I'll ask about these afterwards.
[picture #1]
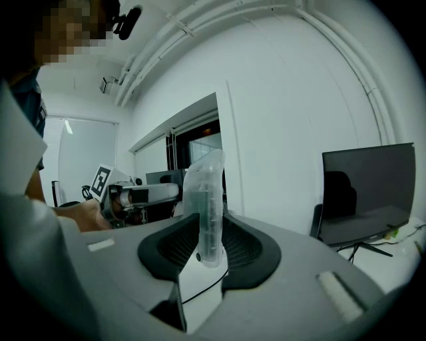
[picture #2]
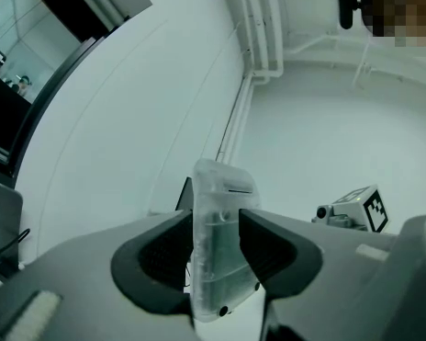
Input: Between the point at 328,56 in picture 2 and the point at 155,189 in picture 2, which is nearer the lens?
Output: point at 155,189 in picture 2
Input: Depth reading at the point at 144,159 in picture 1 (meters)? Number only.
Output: 1.626
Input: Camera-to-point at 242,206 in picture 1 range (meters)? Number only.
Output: 0.584
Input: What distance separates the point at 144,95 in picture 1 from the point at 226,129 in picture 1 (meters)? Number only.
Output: 2.028
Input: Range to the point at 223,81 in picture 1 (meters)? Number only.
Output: 0.627
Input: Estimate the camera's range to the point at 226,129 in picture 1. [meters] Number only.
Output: 0.626
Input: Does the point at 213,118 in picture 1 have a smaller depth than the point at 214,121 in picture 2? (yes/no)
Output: yes
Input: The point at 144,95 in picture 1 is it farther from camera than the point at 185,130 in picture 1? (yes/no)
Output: yes
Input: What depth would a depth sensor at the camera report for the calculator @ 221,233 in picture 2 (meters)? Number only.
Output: 0.126
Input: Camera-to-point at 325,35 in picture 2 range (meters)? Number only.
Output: 0.959
